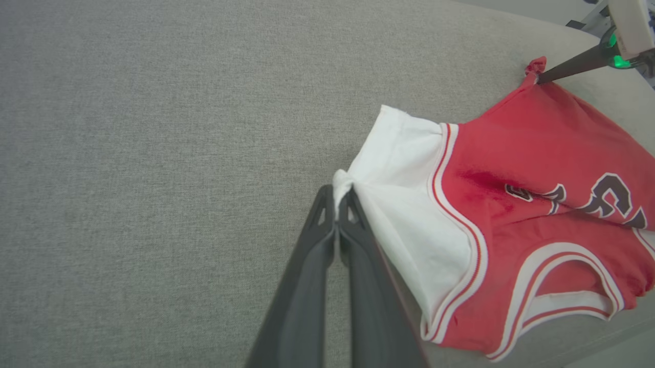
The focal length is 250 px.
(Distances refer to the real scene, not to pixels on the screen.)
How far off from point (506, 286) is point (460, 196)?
0.078 m

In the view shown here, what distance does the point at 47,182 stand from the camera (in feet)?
0.519

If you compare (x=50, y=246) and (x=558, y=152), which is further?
(x=558, y=152)

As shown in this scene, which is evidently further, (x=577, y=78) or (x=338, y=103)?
(x=577, y=78)

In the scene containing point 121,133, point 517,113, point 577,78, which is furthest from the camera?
point 577,78

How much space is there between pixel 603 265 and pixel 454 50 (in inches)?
10.63

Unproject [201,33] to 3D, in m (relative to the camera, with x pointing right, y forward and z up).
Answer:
(-0.119, 0.234, 0.136)

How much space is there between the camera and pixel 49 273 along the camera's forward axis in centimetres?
14.1

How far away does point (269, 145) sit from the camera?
0.198 meters

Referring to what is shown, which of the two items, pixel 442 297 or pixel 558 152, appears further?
pixel 558 152

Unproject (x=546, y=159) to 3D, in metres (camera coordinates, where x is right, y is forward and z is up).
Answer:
(0.203, 0.223, 0.015)

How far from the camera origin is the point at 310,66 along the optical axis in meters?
0.241

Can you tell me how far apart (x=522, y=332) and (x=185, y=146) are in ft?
0.971

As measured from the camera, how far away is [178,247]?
161 millimetres

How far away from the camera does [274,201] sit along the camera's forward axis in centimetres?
18.3

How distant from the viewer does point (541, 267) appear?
200mm

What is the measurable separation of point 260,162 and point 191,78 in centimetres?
9.9

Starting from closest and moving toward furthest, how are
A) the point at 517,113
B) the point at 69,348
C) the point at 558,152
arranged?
the point at 69,348
the point at 558,152
the point at 517,113

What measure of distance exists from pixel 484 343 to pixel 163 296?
8.61 inches

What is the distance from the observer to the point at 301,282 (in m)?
0.064

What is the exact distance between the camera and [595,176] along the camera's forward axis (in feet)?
0.767

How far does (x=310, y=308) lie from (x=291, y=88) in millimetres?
201

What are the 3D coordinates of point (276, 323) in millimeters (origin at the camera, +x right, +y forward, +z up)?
(-11, 55, -33)
